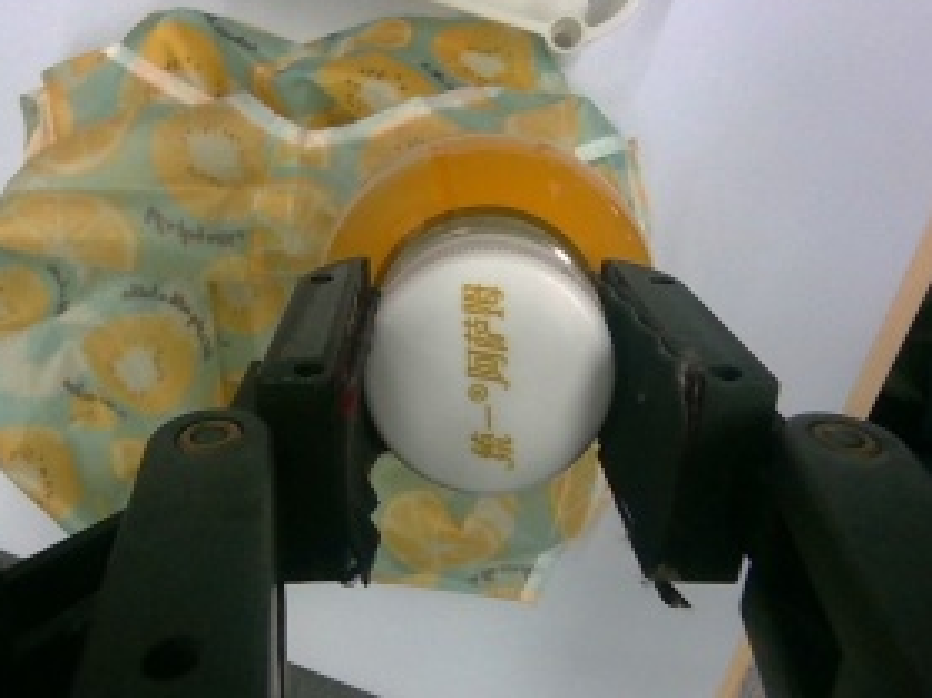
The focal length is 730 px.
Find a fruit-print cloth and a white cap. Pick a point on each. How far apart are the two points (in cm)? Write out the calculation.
Fruit-print cloth: at (212, 131), depth ≈ 26.2 cm
White cap: at (489, 379), depth ≈ 9.2 cm
Difference in the image plane ≈ 10.9 cm
Depth difference = 26.2 - 9.2 = 17.0 cm
Straight-line distance = √(difference in the image plane² + depth difference²) = √(10.9² + 17.0²) = 20.2 cm
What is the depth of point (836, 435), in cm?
7.1
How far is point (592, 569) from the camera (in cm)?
35.9
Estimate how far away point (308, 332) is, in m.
0.09
